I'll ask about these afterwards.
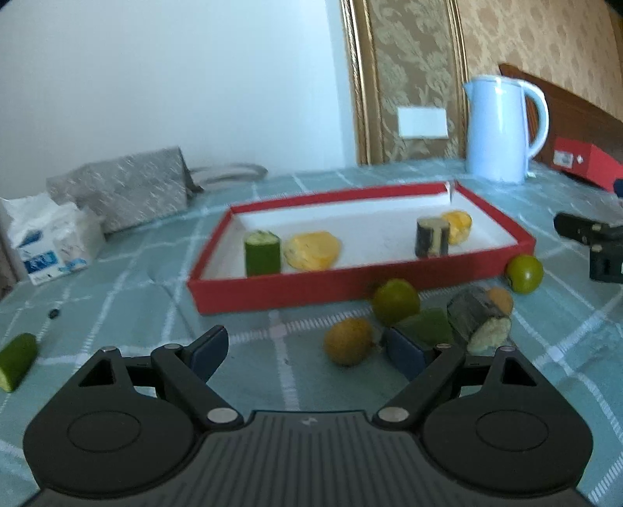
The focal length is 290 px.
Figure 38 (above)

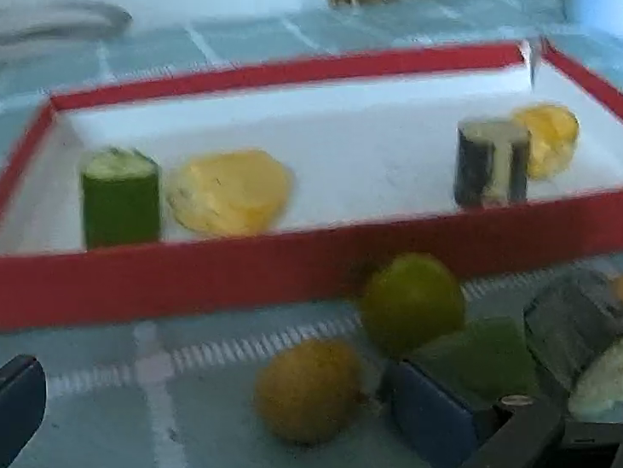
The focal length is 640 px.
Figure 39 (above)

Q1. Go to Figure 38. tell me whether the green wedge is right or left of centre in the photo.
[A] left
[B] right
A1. B

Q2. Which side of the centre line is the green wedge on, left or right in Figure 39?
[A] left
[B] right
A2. B

